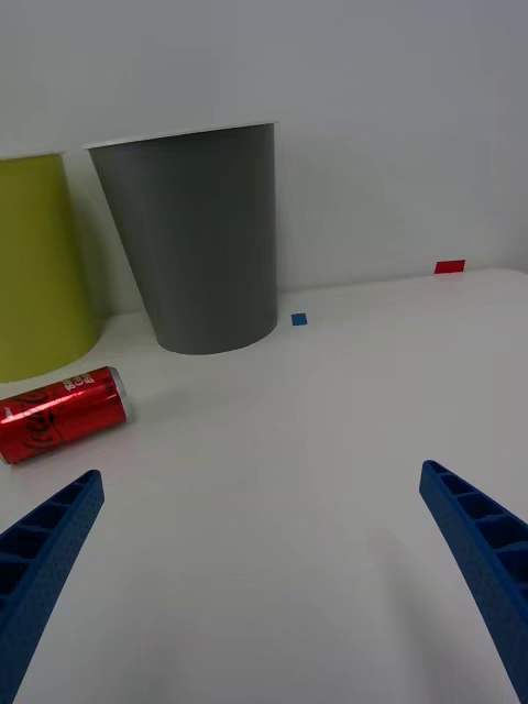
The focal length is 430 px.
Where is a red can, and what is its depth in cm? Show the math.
Location: (24, 426)
Opposite edges: (49, 385), (69, 443)
Size in pixels = sqrt((69 - 49)^2 + (443 - 385)^2) = 61 px
Actual size: about 5.1 cm
Distance = focal length * actual size / size in pixels = 430 * 5.1 / 61 = 36.0 cm
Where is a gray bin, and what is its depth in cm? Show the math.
Location: (198, 233)
Opposite edges: (179, 135), (207, 353)
Size in pixels = sqrt((207 - 179)^2 + (353 - 135)^2) = 220 px
Actual size: about 22.4 cm
Distance = focal length * actual size / size in pixels = 430 * 22.4 / 220 = 43.8 cm
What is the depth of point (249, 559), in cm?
25.1
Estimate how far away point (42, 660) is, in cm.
21.4
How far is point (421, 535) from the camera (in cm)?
25.2
